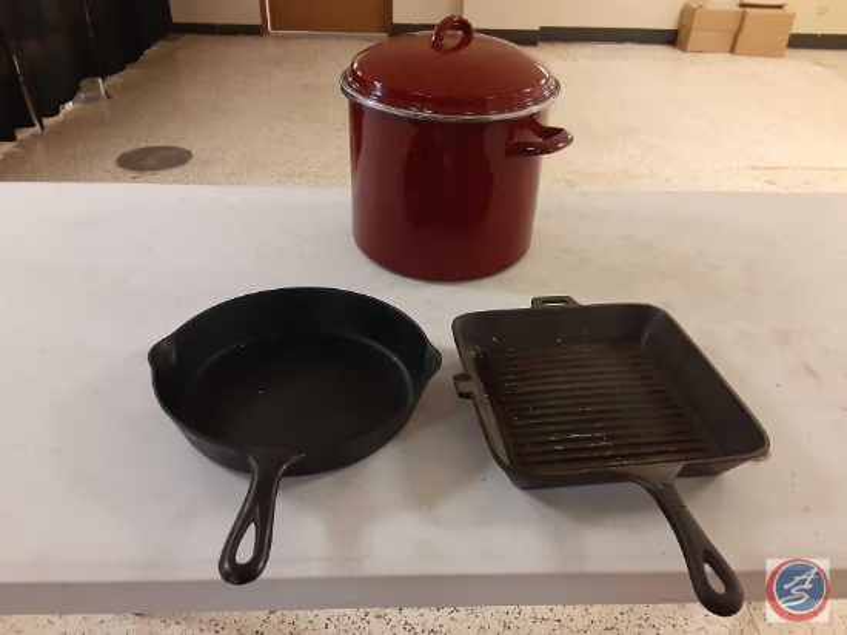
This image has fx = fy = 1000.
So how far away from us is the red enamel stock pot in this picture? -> 118 cm
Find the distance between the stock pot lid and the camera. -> 115 cm
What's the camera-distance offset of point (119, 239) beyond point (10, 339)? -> 20 cm
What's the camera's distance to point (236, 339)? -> 115 cm
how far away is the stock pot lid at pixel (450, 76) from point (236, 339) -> 39 cm
